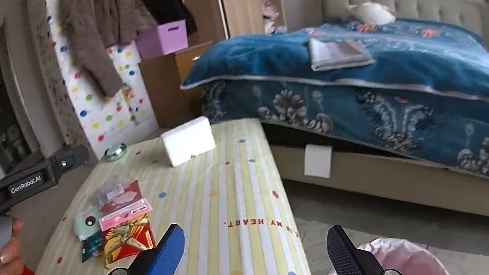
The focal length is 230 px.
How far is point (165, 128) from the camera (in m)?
1.71
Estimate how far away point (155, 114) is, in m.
1.70
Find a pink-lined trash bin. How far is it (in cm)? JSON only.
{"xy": [418, 265], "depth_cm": 34.2}
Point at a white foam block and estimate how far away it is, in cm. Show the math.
Pixel: (191, 139)
Opposite edges: (166, 151), (211, 131)
Span in the image = sqrt((211 - 166)^2 + (151 - 131)^2) = 49 px
Real span ≈ 9.8 cm
Distance from the camera = focal length * real span / span in the image = 230 * 9.8 / 49 = 46.0 cm
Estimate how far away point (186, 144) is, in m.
0.43
